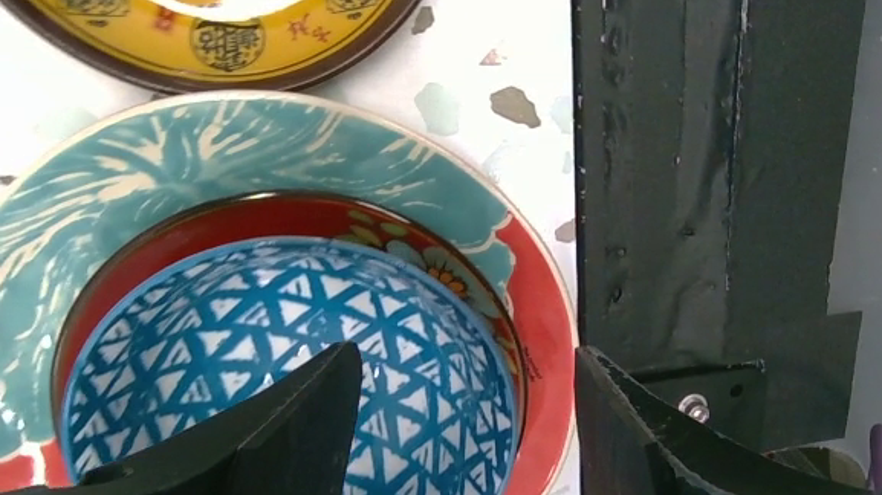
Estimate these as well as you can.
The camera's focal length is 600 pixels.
[request] Taking the blue patterned bowl at column 230, row 318 as the starting point, is the red teal-rimmed plate at column 161, row 158 up or down in the frame?
[reply] Up.
[request] In the camera image, which side of the hand is the blue patterned bowl at column 230, row 318 on: right or left?
[reply] Left.
[request] is the red teal-rimmed plate at column 161, row 158 sitting to the right of the fingers? Reply YES or NO.
[reply] NO.
